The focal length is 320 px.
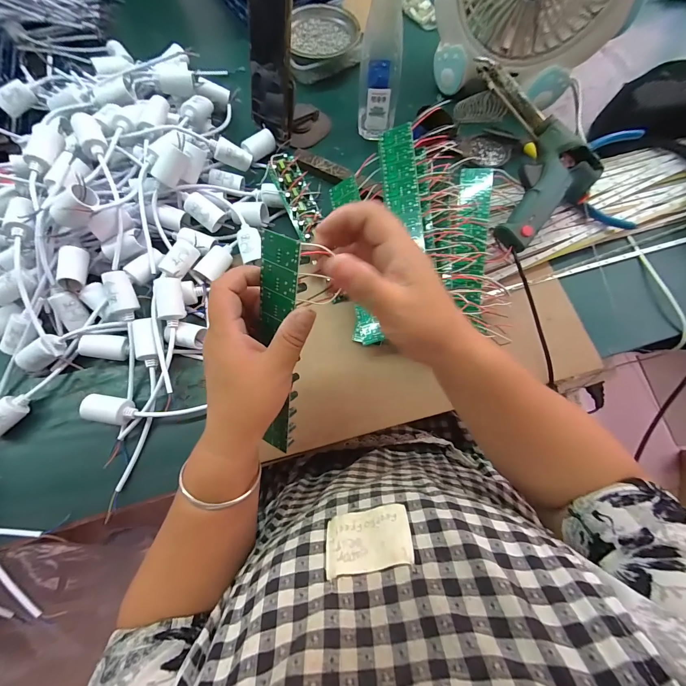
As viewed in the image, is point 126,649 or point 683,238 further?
point 683,238

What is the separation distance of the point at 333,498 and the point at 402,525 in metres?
0.064

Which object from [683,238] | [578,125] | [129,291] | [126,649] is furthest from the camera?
[578,125]

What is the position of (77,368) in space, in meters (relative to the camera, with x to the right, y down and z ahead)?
(-0.318, 0.030, 0.385)

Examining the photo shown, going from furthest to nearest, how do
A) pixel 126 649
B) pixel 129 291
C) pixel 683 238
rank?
pixel 683 238 > pixel 129 291 > pixel 126 649

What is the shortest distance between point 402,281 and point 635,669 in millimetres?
210

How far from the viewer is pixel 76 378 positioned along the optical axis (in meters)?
0.385

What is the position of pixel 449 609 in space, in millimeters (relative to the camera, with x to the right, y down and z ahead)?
(59, 147, 177)

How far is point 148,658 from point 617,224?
0.623 meters

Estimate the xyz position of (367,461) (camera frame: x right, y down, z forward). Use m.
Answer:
(0.027, 0.131, 0.354)

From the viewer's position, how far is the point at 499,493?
340mm

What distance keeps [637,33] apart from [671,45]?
0.060 meters

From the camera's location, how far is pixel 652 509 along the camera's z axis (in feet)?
0.702

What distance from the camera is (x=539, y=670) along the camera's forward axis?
149mm

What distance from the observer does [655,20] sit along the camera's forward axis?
21.98 inches

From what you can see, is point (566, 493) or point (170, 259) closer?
point (566, 493)

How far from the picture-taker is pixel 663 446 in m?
0.975

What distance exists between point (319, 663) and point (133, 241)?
422mm

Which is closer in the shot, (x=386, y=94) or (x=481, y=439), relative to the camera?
(x=481, y=439)

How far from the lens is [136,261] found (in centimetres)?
37.9

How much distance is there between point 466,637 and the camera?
0.164 metres

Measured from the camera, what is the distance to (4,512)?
0.350 meters

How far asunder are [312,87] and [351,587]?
2.097 ft
